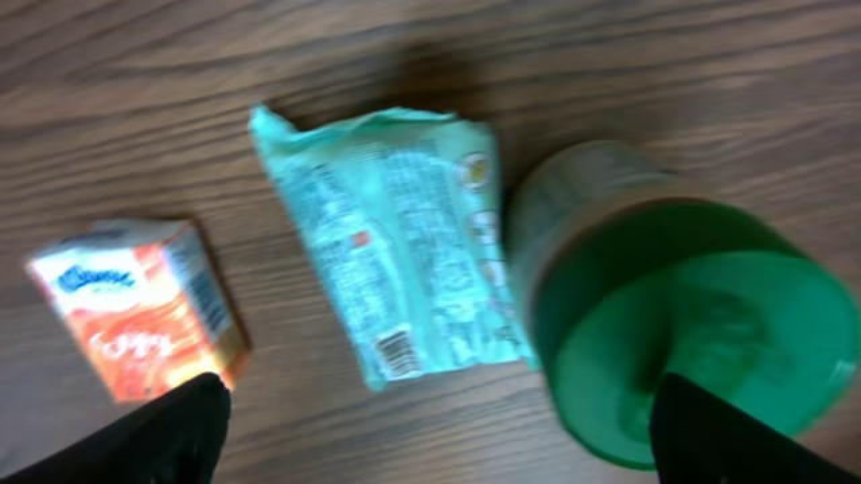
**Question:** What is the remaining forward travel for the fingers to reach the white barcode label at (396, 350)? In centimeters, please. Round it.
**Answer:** About 7 cm, forward only.

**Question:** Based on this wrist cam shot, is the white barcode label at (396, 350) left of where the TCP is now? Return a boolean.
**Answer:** true

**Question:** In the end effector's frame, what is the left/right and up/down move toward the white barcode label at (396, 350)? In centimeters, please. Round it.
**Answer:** Shift 1 cm left and 4 cm down.

